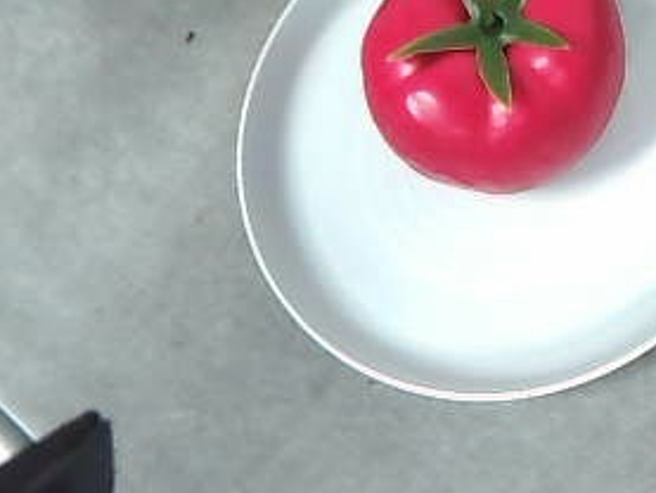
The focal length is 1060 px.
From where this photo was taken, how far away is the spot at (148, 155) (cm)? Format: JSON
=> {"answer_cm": 42.3}
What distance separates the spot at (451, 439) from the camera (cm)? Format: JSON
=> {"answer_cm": 34.6}
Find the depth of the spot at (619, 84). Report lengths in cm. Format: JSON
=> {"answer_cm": 31.7}
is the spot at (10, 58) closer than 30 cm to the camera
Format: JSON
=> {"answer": false}
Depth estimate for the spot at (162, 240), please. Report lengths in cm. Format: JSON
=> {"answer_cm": 41.0}
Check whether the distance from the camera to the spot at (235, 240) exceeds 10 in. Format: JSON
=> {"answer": true}
